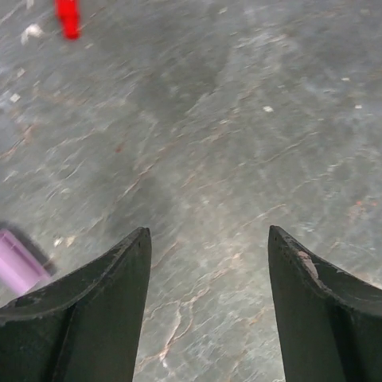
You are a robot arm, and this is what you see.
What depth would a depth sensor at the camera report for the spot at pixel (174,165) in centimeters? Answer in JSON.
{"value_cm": 23.4}
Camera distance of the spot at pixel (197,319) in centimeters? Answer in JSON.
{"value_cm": 24.1}
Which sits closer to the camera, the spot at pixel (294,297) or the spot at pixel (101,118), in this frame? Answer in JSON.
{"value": "spot at pixel (294,297)"}
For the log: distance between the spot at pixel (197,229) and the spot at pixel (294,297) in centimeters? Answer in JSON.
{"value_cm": 14.4}
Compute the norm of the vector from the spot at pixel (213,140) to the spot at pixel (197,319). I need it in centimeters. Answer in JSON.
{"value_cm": 12.5}
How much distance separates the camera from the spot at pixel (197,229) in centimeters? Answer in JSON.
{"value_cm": 23.9}
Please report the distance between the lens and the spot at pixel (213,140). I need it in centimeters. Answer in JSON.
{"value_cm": 23.9}
